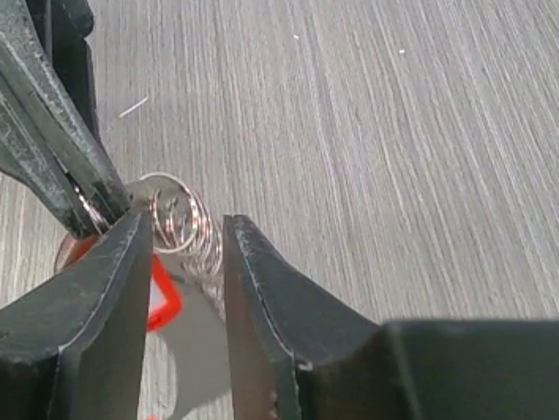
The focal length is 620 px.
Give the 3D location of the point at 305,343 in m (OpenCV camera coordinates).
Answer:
(0.003, 0.015, 0.075)

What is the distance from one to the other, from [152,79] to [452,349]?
0.405 m

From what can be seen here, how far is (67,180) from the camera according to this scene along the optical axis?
0.443 feet

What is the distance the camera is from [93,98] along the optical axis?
17.8cm

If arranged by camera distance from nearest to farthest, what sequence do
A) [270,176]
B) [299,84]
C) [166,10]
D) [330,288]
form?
[330,288] < [270,176] < [299,84] < [166,10]

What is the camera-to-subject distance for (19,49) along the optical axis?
0.429 ft

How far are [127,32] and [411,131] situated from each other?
212mm

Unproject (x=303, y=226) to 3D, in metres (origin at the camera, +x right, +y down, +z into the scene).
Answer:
(0.013, 0.009, 0.372)

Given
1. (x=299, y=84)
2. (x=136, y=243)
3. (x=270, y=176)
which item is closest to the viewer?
(x=136, y=243)

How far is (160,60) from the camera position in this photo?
0.424 metres

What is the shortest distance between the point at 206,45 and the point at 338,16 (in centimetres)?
9.7

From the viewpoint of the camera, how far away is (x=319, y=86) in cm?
41.6

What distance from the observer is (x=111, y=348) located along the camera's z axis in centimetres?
8.9

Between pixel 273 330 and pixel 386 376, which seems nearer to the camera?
pixel 386 376

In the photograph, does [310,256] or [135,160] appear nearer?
[310,256]

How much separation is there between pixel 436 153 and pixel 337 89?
0.250 feet

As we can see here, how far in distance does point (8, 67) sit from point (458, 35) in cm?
36.6

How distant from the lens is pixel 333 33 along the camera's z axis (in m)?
0.435

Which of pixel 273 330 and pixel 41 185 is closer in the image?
pixel 273 330

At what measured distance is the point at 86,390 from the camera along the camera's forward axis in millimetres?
69

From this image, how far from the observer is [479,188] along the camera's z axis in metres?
0.385

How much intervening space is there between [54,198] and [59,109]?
0.065ft

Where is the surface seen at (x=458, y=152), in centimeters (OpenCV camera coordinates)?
(10.9, -3.6, 39.5)
